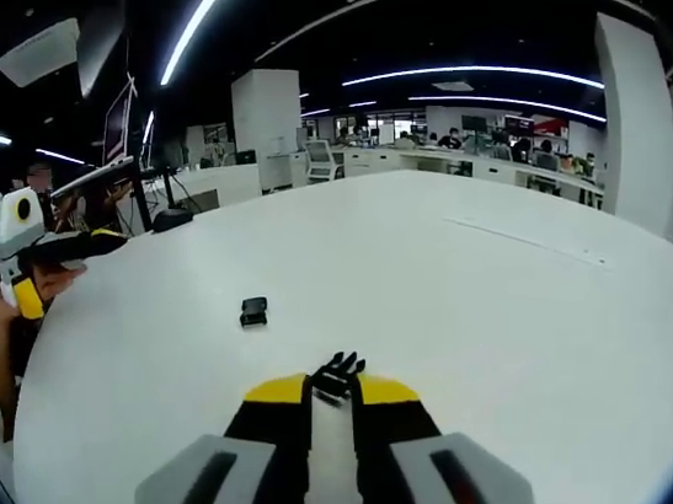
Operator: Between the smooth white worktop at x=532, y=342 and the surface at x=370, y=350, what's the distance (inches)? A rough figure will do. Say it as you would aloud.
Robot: five inches
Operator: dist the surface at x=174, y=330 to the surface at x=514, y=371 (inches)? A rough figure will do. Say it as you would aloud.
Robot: ten inches
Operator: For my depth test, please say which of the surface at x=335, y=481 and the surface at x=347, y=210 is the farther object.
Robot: the surface at x=347, y=210
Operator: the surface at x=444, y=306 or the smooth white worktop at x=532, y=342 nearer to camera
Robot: the smooth white worktop at x=532, y=342
